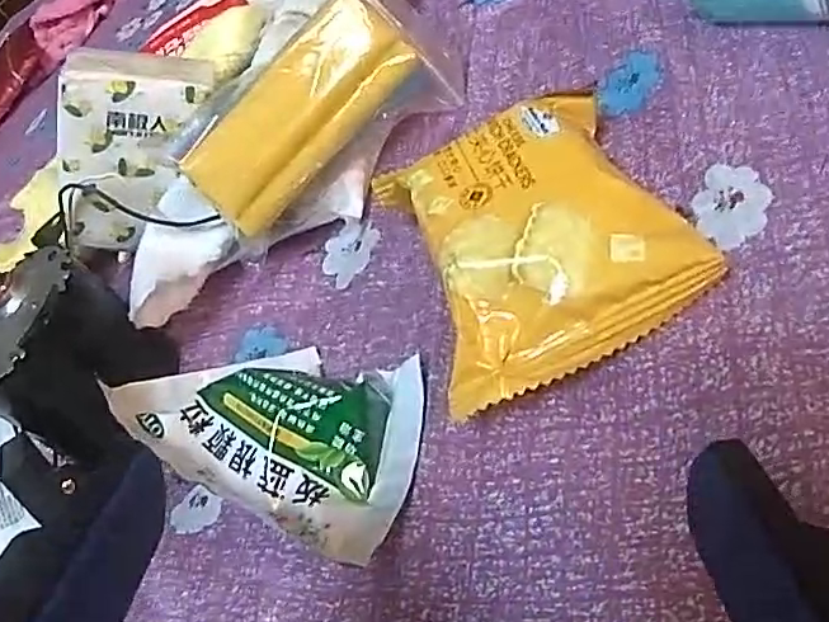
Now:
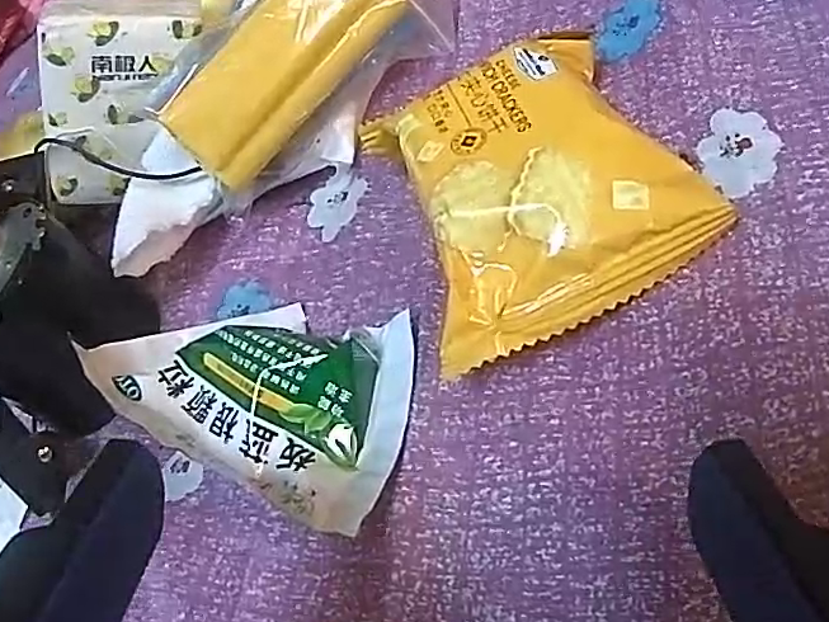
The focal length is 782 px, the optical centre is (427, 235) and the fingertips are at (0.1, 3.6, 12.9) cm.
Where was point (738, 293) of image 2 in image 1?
[728, 340]
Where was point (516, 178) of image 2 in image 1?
[520, 231]
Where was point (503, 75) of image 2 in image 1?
[509, 133]
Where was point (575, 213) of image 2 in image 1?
[576, 265]
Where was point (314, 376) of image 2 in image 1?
[328, 416]
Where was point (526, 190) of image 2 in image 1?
[529, 243]
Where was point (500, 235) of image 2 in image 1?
[505, 285]
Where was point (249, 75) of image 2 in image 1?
[265, 127]
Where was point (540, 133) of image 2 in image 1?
[543, 189]
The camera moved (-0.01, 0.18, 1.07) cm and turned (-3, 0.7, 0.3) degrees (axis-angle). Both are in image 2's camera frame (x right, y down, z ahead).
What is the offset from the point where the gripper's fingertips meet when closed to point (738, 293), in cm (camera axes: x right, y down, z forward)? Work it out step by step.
Match in image 1: (728, 340)
Lens distortion: large, but it mostly cancels out here
Without the rotation = (728, 340) rotated by (3, -0.7, -0.3) degrees = (716, 297)
Shift in x = 716 - 738 = -22 px
Pixels from centre = 716 - 427 = 289 px
Depth = (focal length * move right - pixels from centre * move ahead) / shift = (782 * (-0.01) - 289 * 1.07) / (-22) = (-7.82 - 309.23) / (-22) = -317.05 / (-22) = 14.4 cm
Right of the camera: about 6.1 cm
Down from the camera: about 1.1 cm
Offset = (right, down, depth) - fingertips = (6.1, 1.1, 14.4) - (0.1, 3.6, 12.9) = (6.0, -2.5, 1.5) cm
Between the fingers? no
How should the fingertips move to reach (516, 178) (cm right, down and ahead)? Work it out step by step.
Match in image 1: (520, 231)
Lens distortion: small
Without the rotation = (520, 231) rotated by (3, -0.7, -0.3) degrees = (510, 190)
Shift in y = 190 - 178 = 12 px
Pixels from centre = 190 - 235 = -45 px
Depth = (focal length * move down - pixels from centre * move ahead) / shift = (782 * 0.18 - (-45) * 1.07) / 12 = (140.76 - (-48.15)) / 12 = 188.91 / 12 = 15.7 cm
Right of the camera = (x - centre x) * depth / focal length = (516 - 427) * 15.7 / 782 = 1.8 cm
Down from the camera = (y - centre y) * depth / focal length = (178 - 235) * 15.7 / 782 = -1.1 cm
Offset = (right, down, depth) - fingertips = (1.8, -1.1, 15.7) - (0.1, 3.6, 12.9) = (1.7, -4.7, 2.8) cm
Between the fingers? no
